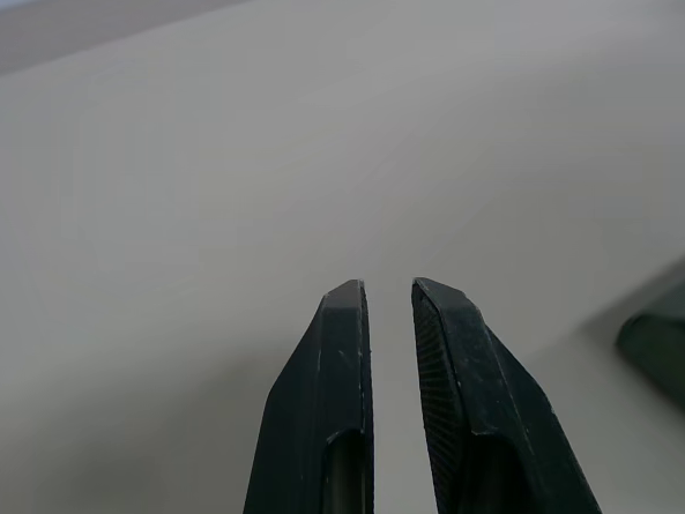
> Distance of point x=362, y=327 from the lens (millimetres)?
75 mm.
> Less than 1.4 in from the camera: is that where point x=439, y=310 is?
No.
